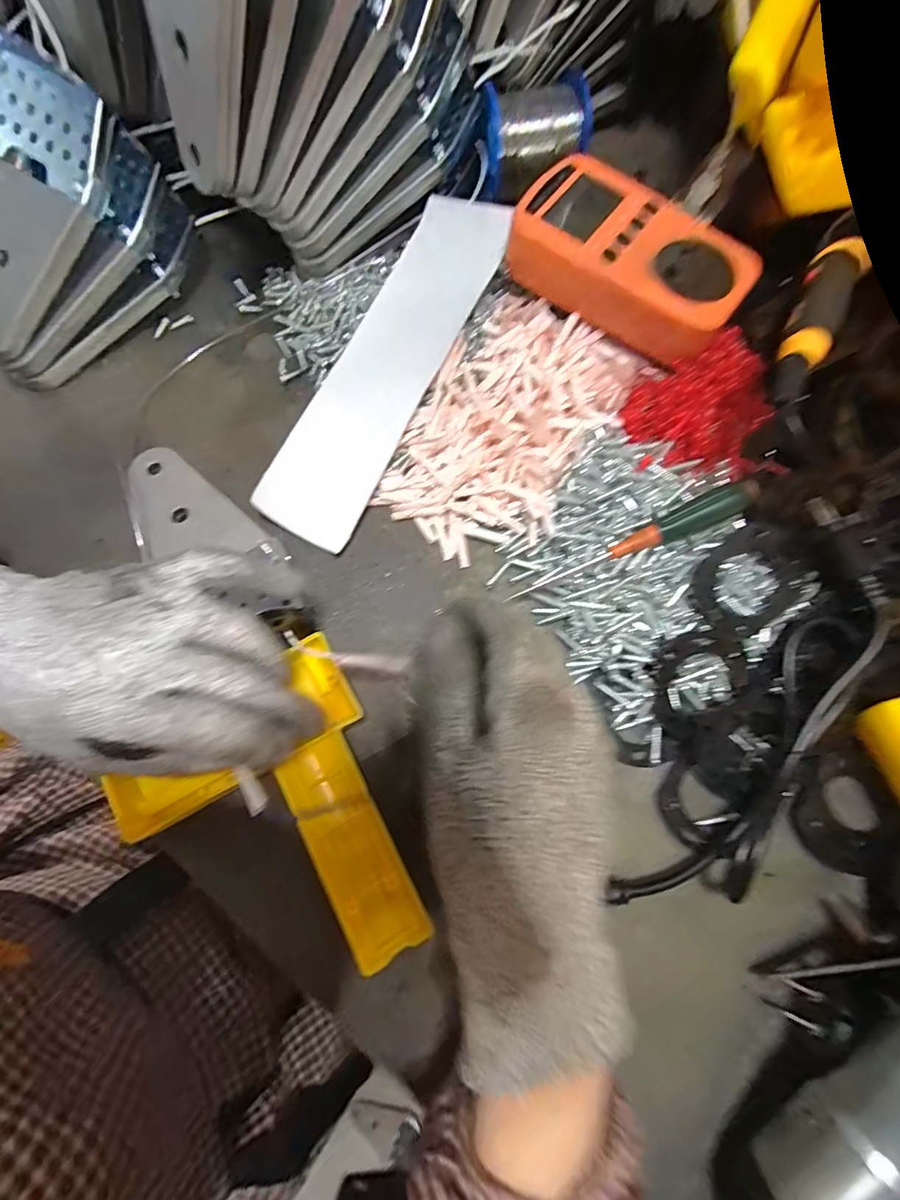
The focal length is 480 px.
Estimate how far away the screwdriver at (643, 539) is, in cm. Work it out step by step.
Edges: (511, 596), (760, 489)
True span across the view ≈ 14.5 cm
Span in pixels = √((760 - 511)² + (596 - 489)²) = 271 px
Distance = focal length · true span / span in pixels = 480 · 14.5 / 271 = 25.7 cm
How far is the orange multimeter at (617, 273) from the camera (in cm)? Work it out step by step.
Edges: (519, 200), (730, 319)
True span across the view ≈ 13.6 cm
Span in pixels = √((730 - 519)² + (319 - 200)²) = 242 px
Distance = focal length · true span / span in pixels = 480 · 13.6 / 242 = 27.0 cm
